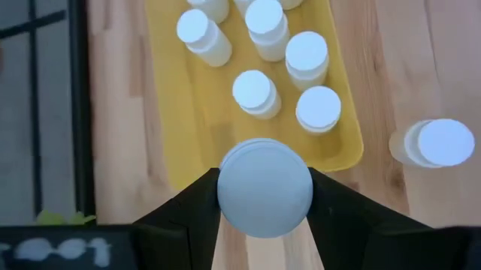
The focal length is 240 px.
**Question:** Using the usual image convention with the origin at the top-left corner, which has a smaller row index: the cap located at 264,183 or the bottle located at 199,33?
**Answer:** the bottle

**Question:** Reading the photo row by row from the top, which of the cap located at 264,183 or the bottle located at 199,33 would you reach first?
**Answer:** the bottle

